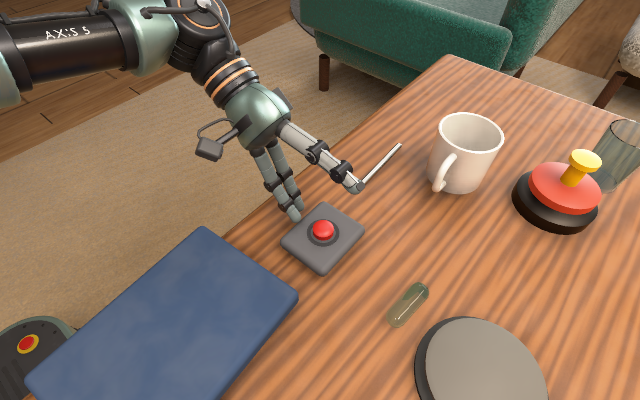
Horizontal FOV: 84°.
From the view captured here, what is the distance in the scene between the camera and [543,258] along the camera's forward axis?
479mm

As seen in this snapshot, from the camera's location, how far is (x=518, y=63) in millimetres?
1265

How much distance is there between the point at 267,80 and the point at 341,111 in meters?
0.52

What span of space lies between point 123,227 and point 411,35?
53.72 inches

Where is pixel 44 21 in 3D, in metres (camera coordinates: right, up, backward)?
(-0.233, 0.151, -0.303)

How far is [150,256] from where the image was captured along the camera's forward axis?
1.34 meters

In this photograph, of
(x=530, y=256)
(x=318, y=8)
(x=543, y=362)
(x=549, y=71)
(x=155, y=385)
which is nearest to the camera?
(x=155, y=385)

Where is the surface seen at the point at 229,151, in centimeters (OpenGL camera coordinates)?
(-43.4, 23.3, -171.8)

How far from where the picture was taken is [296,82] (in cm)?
210.5

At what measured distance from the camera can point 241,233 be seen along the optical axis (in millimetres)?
500

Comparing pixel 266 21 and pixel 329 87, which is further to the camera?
pixel 266 21

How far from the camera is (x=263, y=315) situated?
1.307ft

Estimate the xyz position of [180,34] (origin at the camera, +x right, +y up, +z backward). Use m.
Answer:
(-0.142, 0.168, -0.364)

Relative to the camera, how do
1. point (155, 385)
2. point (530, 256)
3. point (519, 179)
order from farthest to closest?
1. point (519, 179)
2. point (530, 256)
3. point (155, 385)

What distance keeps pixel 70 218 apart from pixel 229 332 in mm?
1406

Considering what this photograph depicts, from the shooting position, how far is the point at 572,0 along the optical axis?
1.34m

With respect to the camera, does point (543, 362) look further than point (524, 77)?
No

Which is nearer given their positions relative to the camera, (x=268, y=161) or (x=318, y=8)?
(x=268, y=161)

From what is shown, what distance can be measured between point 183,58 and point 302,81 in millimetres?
1804

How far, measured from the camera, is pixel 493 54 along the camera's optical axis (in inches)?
48.81

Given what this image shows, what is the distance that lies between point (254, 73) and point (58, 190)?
5.131 feet

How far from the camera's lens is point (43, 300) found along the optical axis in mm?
1228

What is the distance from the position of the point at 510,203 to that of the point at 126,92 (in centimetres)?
215.9
